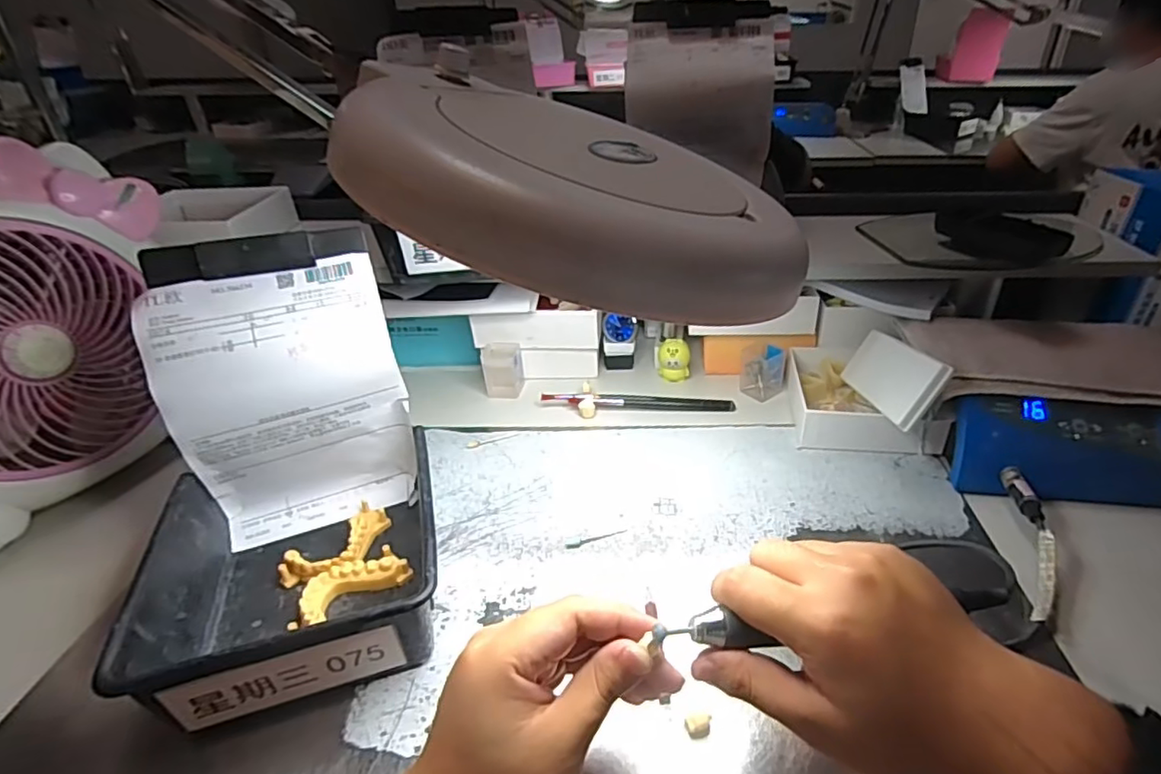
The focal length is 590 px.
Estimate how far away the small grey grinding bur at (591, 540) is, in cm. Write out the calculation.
Edges: (564, 546), (626, 530)
Actual span ~ 4.9 cm
Span in the image = sqrt((626 - 564)**2 + (546 - 530)**2) = 64 px
Distance = focal length * actual span / span in the image = 590 * 4.9 / 64 = 45.2 cm
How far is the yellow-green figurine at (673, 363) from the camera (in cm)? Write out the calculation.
Edges: (673, 337), (673, 382)
Actual span ~ 4.8 cm
Span in the image = 382 - 337 = 45 px
Distance = focal length * actual span / span in the image = 590 * 4.8 / 45 = 62.9 cm
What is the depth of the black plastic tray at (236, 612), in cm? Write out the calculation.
Edges: (102, 647), (432, 647)
Actual span ~ 21.7 cm
Span in the image = 432 - 102 = 330 px
Distance = focal length * actual span / span in the image = 590 * 21.7 / 330 = 38.8 cm
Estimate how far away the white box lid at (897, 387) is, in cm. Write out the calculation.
Edges: (857, 349), (933, 404)
Actual span ~ 8.3 cm
Span in the image = sqrt((933 - 857)**2 + (404 - 349)**2) = 94 px
Distance = focal length * actual span / span in the image = 590 * 8.3 / 94 = 52.1 cm
